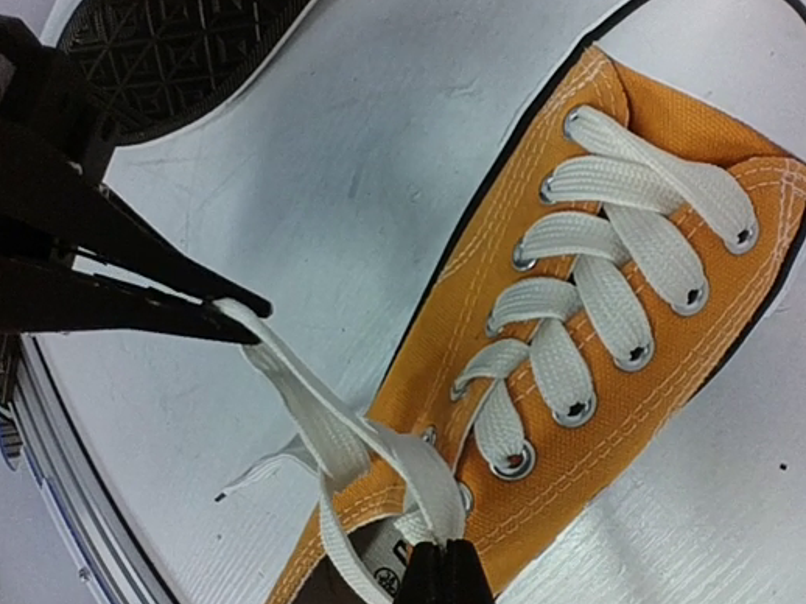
left or right from the fingertips to the orange canvas shoe = right
forward reach from fingertips to the orange canvas shoe (cm) = 4.0
up-down alignment to the orange canvas shoe, tool frame (cm) = up 5.4
